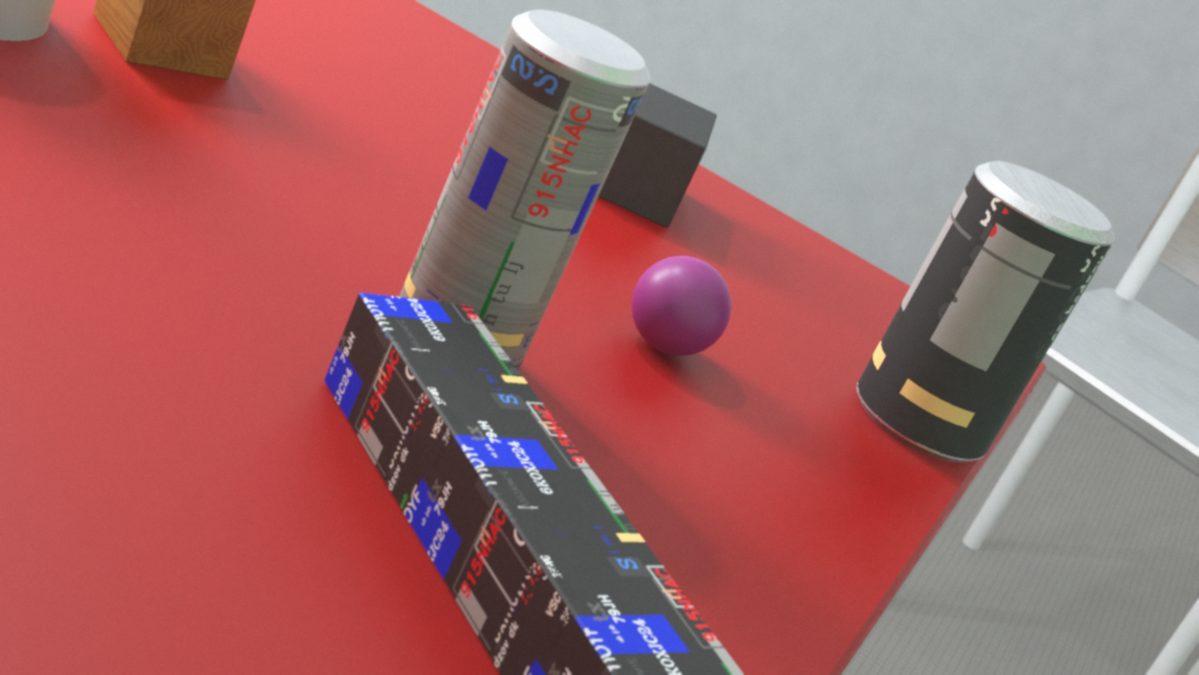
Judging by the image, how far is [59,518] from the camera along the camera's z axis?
0.478 metres

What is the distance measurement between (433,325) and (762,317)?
27.2cm

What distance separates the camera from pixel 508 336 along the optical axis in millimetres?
634

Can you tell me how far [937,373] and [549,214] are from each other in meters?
0.220

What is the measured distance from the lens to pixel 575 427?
64.9 centimetres

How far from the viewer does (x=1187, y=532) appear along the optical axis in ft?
10.042

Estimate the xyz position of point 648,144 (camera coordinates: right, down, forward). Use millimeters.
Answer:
(25, -96, 859)

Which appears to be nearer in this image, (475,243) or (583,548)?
(583,548)

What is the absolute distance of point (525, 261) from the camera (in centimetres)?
61.7

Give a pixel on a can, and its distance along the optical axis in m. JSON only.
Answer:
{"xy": [528, 173], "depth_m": 0.601}

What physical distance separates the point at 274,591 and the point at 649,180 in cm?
42.2

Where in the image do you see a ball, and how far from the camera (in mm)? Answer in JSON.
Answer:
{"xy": [681, 306], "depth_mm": 715}

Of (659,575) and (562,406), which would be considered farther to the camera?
(562,406)

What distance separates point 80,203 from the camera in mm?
642

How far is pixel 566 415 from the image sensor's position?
654mm

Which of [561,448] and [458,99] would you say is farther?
[458,99]

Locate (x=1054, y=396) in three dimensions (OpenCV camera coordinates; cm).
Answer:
(67.3, 8.7, 254.1)

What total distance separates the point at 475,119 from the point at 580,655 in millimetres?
223

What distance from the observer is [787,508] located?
2.175 feet
